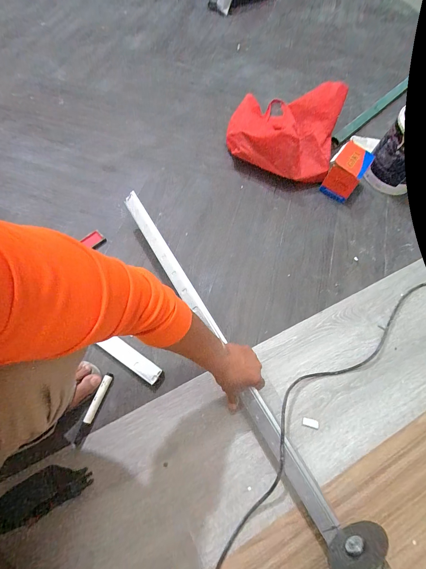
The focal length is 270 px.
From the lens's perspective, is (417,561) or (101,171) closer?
(417,561)

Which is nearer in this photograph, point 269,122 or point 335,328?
point 335,328

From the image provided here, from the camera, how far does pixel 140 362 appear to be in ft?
1.99

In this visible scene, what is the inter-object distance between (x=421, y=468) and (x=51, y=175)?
3.993 ft

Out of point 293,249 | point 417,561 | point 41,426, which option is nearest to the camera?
point 41,426

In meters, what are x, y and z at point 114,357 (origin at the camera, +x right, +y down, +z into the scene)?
(-0.222, 0.164, 0.608)

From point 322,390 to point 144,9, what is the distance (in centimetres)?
173.4

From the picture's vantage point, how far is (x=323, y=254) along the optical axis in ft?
2.51

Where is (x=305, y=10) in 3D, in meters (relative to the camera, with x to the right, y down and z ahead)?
(0.425, -1.254, 1.233)

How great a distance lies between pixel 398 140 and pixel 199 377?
0.84 m

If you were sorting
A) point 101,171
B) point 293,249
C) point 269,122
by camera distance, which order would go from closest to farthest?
point 293,249 → point 101,171 → point 269,122

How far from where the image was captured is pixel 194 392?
0.60m

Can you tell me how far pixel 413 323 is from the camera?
69.5 cm

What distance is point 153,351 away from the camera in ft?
2.05

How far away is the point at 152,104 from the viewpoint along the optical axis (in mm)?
1043

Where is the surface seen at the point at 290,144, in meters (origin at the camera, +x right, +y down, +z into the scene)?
(0.218, -0.394, 0.756)

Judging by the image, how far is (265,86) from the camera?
1.05 metres

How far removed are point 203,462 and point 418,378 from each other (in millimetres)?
536

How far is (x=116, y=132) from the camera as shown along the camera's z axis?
0.94 metres

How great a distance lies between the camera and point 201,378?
0.61m

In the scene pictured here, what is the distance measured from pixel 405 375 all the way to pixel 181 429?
538 mm

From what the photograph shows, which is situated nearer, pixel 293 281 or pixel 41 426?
pixel 41 426

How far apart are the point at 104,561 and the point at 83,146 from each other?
42.31 inches
